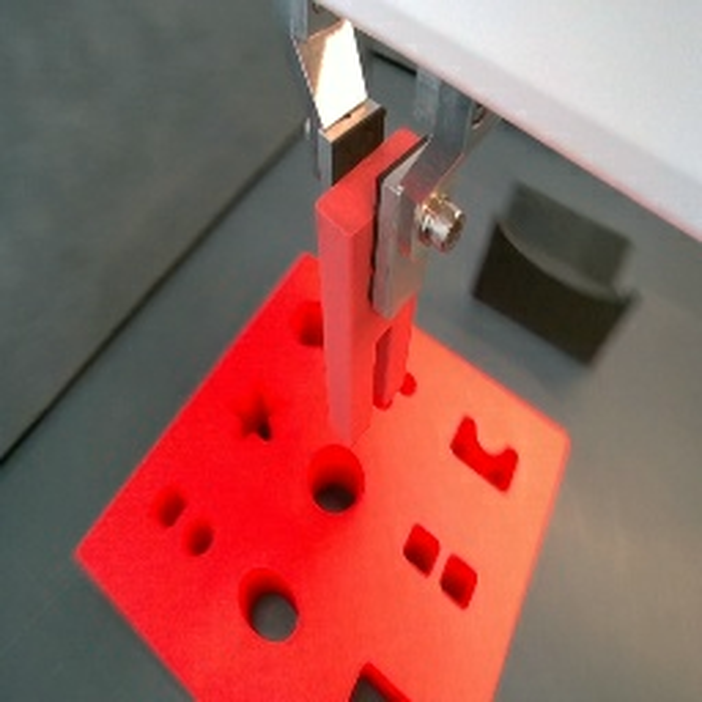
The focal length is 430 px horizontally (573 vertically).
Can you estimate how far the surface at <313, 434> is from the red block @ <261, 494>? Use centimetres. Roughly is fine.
about 4 centimeters
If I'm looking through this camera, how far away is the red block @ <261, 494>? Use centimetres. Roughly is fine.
about 27 centimeters
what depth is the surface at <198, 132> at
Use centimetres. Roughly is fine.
about 43 centimeters
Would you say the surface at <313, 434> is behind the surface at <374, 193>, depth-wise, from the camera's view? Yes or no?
yes
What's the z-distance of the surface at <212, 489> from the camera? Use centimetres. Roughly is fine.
about 27 centimeters
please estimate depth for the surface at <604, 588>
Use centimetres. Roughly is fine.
about 30 centimeters
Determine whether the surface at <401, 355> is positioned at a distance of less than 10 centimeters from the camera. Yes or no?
no
